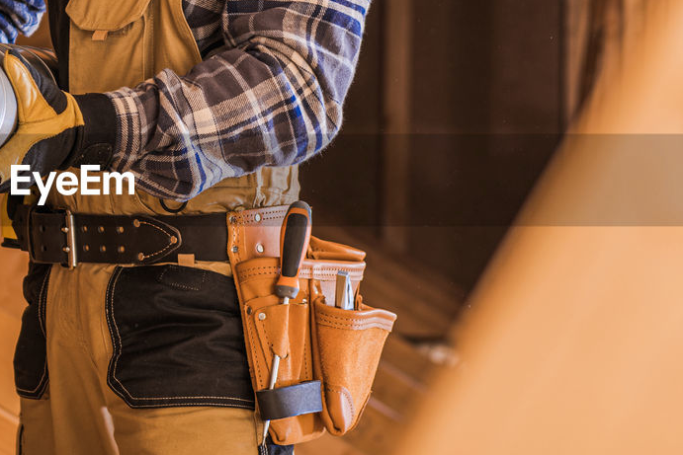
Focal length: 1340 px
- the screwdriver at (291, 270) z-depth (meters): 1.42
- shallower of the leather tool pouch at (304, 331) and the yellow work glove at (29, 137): yellow work glove
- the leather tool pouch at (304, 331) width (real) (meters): 0.16
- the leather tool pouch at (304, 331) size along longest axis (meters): 0.25
